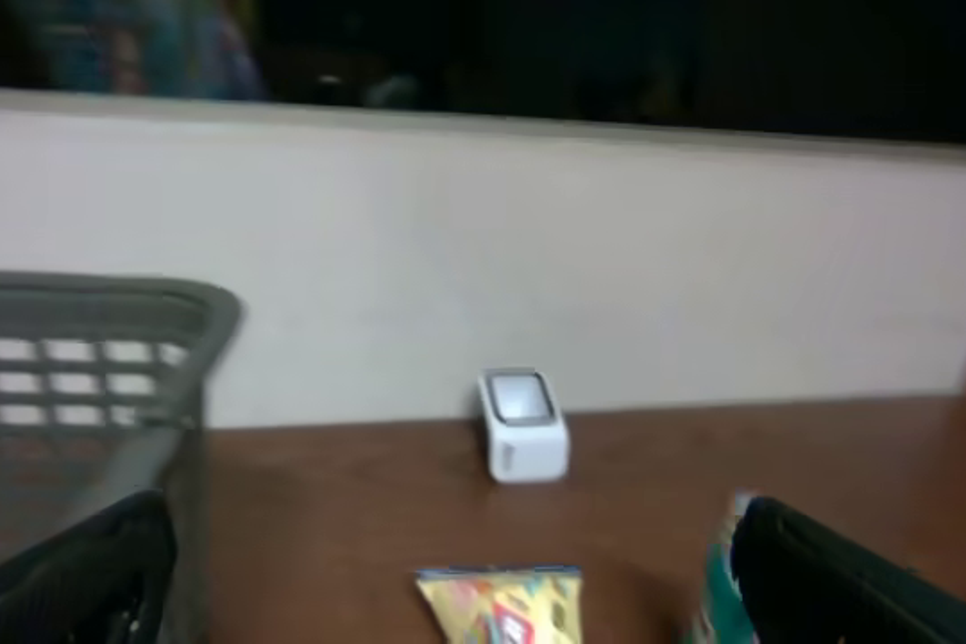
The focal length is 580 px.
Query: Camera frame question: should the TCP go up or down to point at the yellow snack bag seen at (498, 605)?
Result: down
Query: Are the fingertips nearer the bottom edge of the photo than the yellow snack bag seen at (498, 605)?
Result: no
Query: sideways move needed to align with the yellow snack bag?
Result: 3.2 centimetres to the right
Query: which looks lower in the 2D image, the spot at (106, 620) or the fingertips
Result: the spot at (106, 620)
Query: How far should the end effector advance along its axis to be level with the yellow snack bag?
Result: 21.5 centimetres
